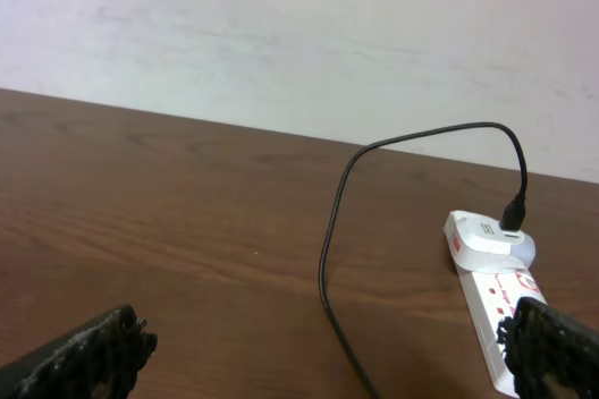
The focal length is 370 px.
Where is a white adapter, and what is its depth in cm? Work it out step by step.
Location: (494, 253)
Edge pixels: (470, 309), (537, 287)
Size in the image = √((537 - 470)² + (309 - 287)²) = 71 px
Physical size ≈ 5.9 cm
Distance from the camera = focal length × physical size / size in the image = 370 × 5.9 / 71 = 30.7 cm
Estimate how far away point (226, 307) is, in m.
0.297
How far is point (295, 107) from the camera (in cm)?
59.5
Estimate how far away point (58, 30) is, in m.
0.560
